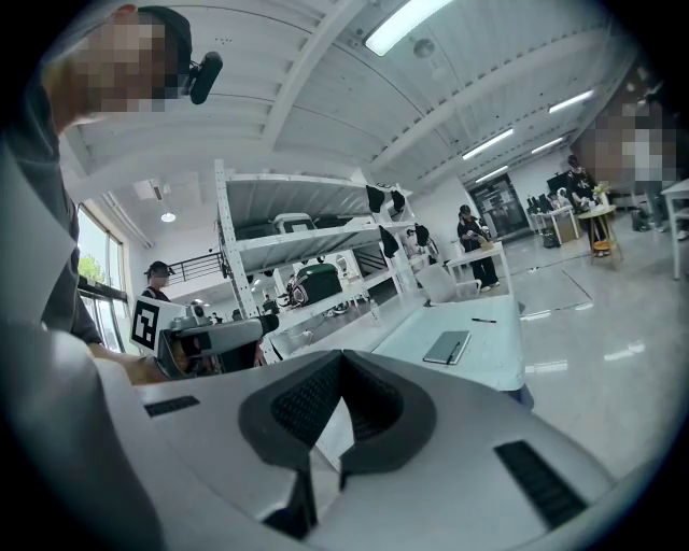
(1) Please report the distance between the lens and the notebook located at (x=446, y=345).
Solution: Approximately 24.9 inches.
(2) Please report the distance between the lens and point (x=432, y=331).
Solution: Approximately 32.5 inches.
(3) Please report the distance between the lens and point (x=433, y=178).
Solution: Approximately 147.3 inches.
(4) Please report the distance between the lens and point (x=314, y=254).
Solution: Approximately 63.9 inches.
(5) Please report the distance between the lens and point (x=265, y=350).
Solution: Approximately 24.9 inches.
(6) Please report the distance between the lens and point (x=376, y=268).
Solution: Approximately 215.2 inches.
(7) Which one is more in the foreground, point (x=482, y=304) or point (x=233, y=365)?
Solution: Point (x=233, y=365).
